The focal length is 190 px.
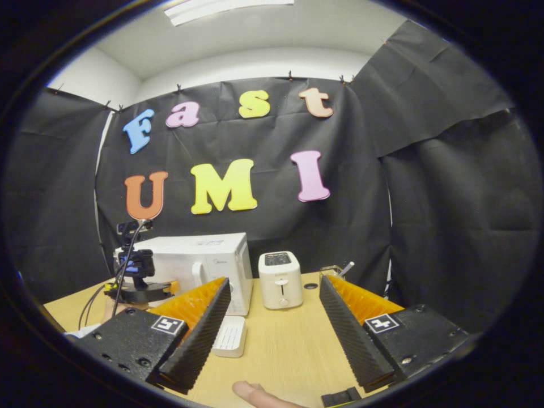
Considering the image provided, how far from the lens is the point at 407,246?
2.316 feet

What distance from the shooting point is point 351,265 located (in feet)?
1.680

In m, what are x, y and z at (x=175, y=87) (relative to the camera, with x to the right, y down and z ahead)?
(-0.755, -1.055, 1.002)

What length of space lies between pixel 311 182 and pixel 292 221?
25.9 centimetres

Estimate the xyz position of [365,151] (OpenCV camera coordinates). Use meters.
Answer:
(0.544, -0.350, 0.914)

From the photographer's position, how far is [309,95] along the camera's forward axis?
3.232 ft

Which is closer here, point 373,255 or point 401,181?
point 401,181

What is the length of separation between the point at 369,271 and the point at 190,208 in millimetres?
1090

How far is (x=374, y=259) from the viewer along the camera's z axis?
2.846ft

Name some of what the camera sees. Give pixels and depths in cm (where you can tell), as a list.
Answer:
- microwave [203, 266]: 44.6 cm
- table [283, 351]
- toaster [280, 280]: 49.3 cm
- white ribbed tray [230, 335]: 33.4 cm

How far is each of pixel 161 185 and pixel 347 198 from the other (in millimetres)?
1051

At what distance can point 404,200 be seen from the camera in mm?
724

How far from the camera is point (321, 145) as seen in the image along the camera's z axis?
94.8cm

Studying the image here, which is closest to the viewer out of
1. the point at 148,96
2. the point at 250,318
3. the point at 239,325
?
the point at 239,325

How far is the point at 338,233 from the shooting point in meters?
0.913

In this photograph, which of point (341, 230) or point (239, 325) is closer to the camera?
point (239, 325)

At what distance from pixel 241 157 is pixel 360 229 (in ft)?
2.605

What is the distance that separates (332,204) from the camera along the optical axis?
0.927 m
